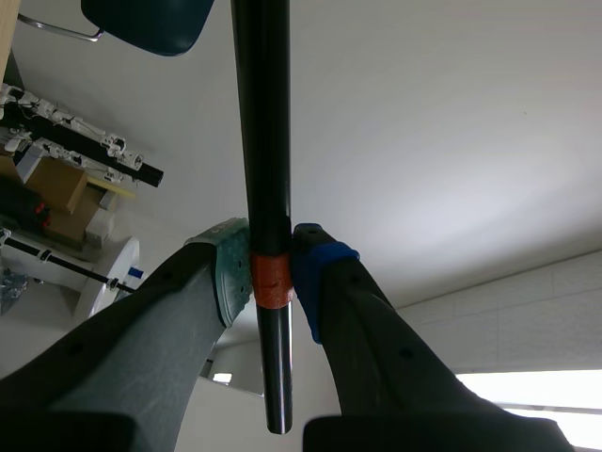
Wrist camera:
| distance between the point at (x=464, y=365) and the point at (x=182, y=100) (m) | 1.85 |
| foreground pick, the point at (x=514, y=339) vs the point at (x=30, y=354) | point at (x=514, y=339) |
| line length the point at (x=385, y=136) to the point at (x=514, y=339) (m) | 1.15 |
